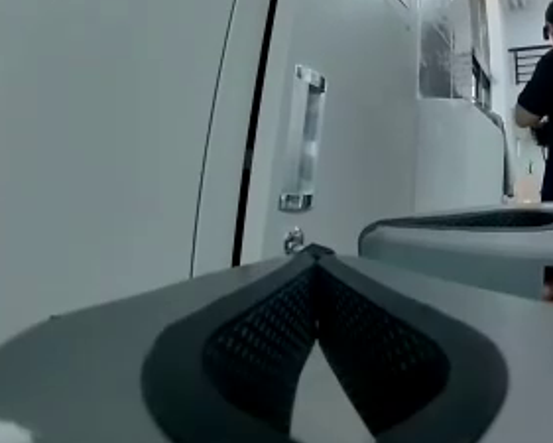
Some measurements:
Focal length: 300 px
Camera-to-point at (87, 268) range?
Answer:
16.0 cm
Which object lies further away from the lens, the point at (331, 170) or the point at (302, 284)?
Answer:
The point at (331, 170)
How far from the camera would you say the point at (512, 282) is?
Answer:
8.5 cm
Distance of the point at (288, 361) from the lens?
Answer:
10.2 cm
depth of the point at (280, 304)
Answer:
9.4 cm
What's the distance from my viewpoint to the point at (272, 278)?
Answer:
10.0 cm
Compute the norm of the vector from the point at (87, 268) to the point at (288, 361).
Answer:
12.1 cm
